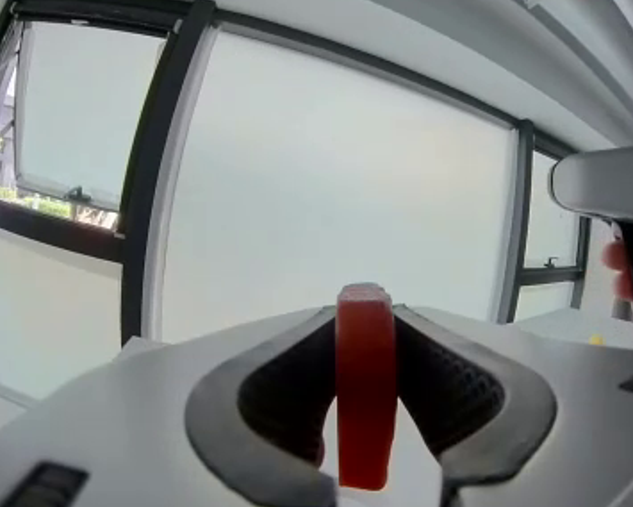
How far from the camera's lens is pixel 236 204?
3.032ft

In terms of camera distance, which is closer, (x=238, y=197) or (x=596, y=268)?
(x=238, y=197)

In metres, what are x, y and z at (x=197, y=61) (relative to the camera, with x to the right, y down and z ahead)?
(-0.433, -0.608, 0.737)

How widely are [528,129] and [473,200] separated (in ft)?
1.756

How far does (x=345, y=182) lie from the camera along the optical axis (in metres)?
0.987

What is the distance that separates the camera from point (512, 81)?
738mm

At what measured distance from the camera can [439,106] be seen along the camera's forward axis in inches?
39.36

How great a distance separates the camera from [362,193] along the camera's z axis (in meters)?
1.012

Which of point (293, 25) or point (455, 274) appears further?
point (455, 274)

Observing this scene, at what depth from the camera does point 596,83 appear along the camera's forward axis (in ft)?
2.472

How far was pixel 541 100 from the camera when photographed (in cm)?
80.3

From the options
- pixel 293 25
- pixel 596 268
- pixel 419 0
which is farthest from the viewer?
pixel 596 268

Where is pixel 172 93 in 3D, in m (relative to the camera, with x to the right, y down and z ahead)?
(-0.478, -0.466, 0.719)

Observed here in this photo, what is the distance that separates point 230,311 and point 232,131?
2.081 ft

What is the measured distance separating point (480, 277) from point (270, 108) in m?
1.258

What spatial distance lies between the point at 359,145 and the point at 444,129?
0.441 meters

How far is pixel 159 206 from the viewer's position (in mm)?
821
